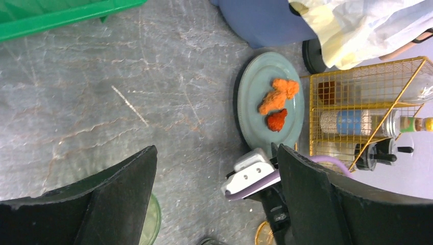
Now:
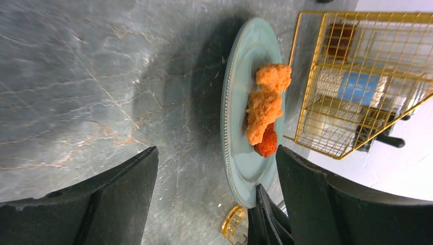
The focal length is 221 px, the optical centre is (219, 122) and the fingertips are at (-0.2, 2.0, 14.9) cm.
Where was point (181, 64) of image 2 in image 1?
[222, 95]
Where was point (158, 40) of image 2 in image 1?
[212, 82]
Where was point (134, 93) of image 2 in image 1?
[200, 105]
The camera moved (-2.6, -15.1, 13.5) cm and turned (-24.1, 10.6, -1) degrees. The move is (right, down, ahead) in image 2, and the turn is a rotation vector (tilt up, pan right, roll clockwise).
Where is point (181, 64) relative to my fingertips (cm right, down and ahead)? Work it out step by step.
Match in image 1: (222, 95)
Lens distortion: small
Without the rotation = (222, 95) rotated by (24.1, -10.6, 1) degrees = (179, -13)
Disparity in y = -13 - 64 = -77 px
Pixels from centre = -13 - 122 = -135 px
Depth = (focal length * move down - pixels from centre * move ahead) / disparity = (221 * (-15.1) - (-135) * 13.5) / (-77) = (-3337.1 - (-1822.5)) / (-77) = -1514.6 / (-77) = 19.7 cm
Right of the camera = (x - centre x) * depth / focal length = (181 - 219) * 19.7 / 221 = -3.4 cm
Down from the camera = (y - centre y) * depth / focal length = (64 - 122) * 19.7 / 221 = -5.2 cm
From the fingertips = (right, down, depth) - fingertips = (-3.4, -5.2, 19.7) - (-0.2, 2.0, 14.9) = (-3.2, -7.2, 4.8) cm
Is that point where the fingertips would close? no
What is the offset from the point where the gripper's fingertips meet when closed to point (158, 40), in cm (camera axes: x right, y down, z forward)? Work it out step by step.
Match in image 1: (212, 82)
Lens distortion: small
Without the rotation = (212, 82) rotated by (24.1, -10.6, 1) degrees = (166, -33)
Disparity in y = -33 - 40 = -73 px
Pixels from centre = -33 - 122 = -155 px
Depth = (focal length * move down - pixels from centre * move ahead) / disparity = (221 * (-15.1) - (-155) * 13.5) / (-73) = (-3337.1 - (-2092.5)) / (-73) = -1244.6 / (-73) = 17.0 cm
Right of the camera = (x - centre x) * depth / focal length = (158 - 219) * 17.0 / 221 = -4.7 cm
Down from the camera = (y - centre y) * depth / focal length = (40 - 122) * 17.0 / 221 = -6.3 cm
From the fingertips = (right, down, depth) - fingertips = (-4.7, -6.3, 17.0) - (-0.2, 2.0, 14.9) = (-4.5, -8.3, 2.1) cm
Is that point where the fingertips would close? no
